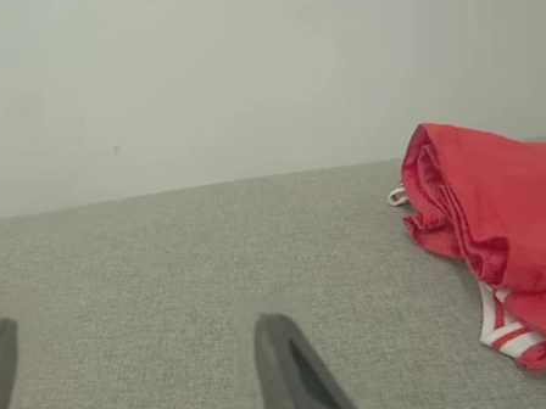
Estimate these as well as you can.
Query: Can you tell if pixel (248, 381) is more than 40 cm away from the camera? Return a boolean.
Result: false
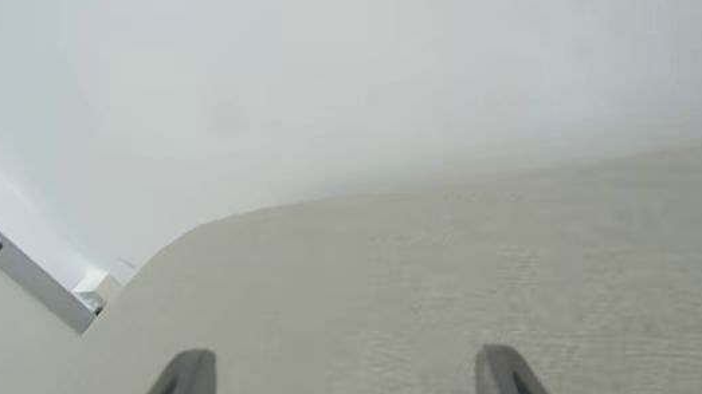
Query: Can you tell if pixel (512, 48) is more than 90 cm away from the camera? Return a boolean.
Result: false
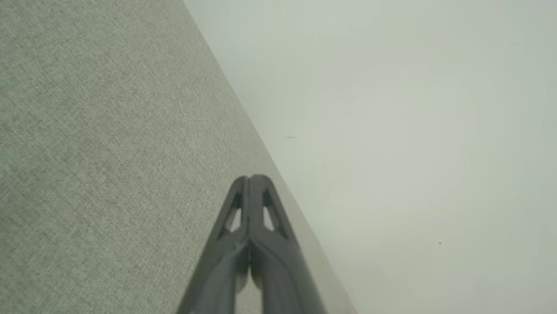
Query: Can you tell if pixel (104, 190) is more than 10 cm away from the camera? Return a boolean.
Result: true
